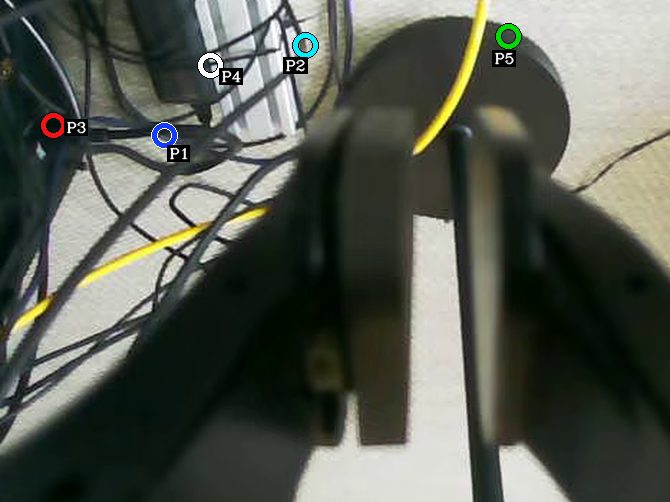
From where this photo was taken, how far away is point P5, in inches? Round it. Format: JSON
{"estimate_in": 26}
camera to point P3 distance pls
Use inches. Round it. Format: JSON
{"estimate_in": 27}
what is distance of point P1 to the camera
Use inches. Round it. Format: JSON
{"estimate_in": 28}
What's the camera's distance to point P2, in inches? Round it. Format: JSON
{"estimate_in": 27}
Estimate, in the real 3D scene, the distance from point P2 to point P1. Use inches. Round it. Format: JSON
{"estimate_in": 6}
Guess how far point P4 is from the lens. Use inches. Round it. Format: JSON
{"estimate_in": 26}
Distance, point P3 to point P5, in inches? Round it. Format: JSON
{"estimate_in": 15}
